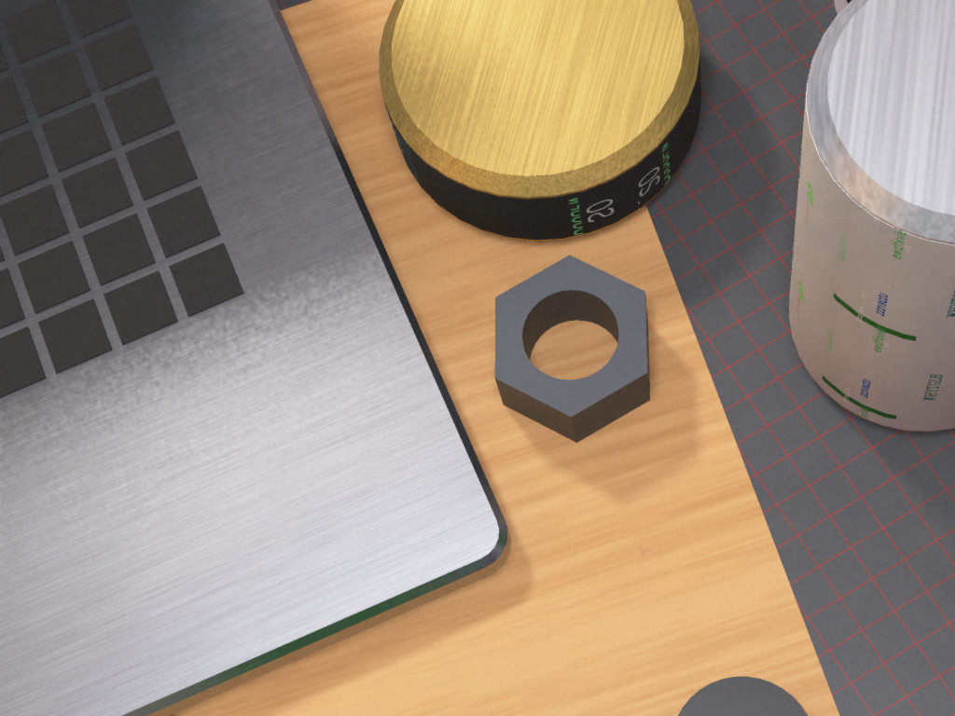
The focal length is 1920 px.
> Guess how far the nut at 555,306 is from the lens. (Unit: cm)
50.0
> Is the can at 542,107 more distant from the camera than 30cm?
yes
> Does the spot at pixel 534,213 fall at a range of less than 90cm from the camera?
yes
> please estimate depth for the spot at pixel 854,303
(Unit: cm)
42.9
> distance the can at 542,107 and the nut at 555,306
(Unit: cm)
5.1
